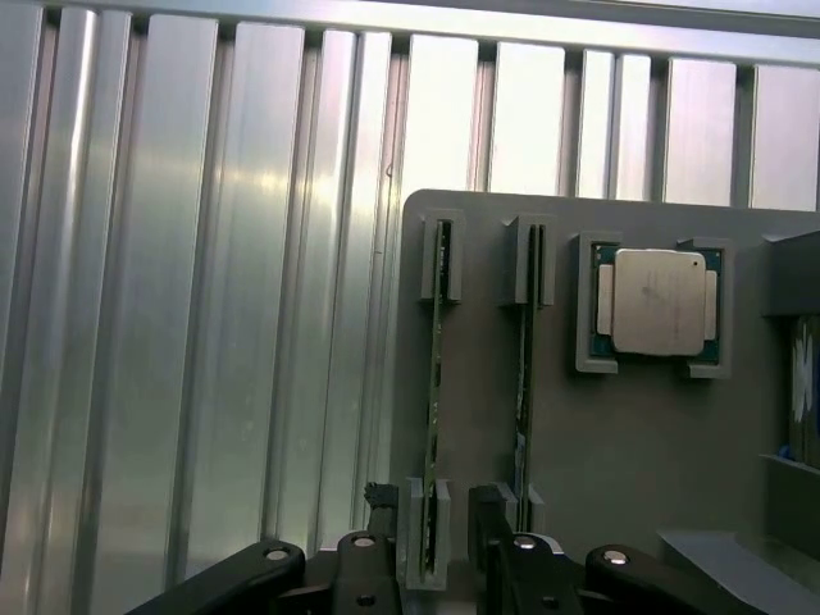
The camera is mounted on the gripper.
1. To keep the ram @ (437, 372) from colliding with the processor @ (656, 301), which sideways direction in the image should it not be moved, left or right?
Right.
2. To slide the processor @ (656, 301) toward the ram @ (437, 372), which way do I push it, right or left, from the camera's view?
Left.
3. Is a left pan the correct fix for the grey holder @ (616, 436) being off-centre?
No.
